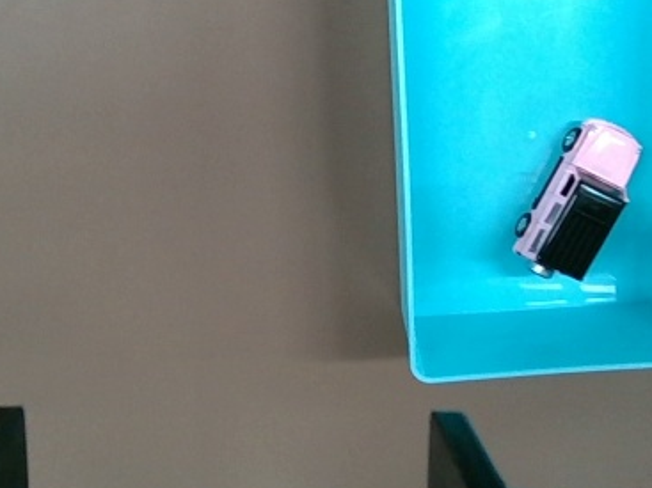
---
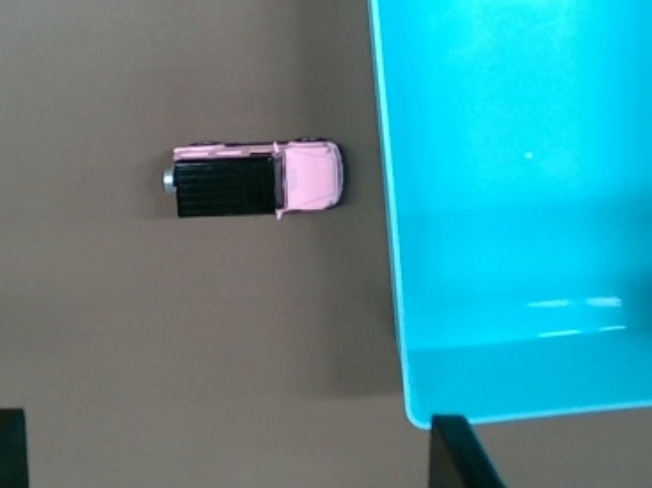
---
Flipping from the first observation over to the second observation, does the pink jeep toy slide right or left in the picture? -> left
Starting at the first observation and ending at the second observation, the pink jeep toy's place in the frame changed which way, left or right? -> left
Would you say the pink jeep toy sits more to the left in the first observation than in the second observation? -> no
